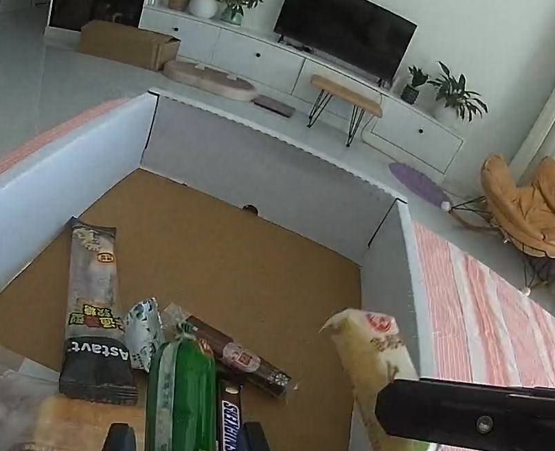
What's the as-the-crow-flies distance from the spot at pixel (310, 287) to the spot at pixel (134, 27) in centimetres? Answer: ~299.9 cm
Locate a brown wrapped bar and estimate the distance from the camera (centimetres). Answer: (238, 356), 30.1 cm
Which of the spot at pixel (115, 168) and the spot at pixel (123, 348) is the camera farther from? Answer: I'd go with the spot at pixel (115, 168).
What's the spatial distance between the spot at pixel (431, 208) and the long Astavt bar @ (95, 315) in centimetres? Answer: Straight line: 238.1 cm.
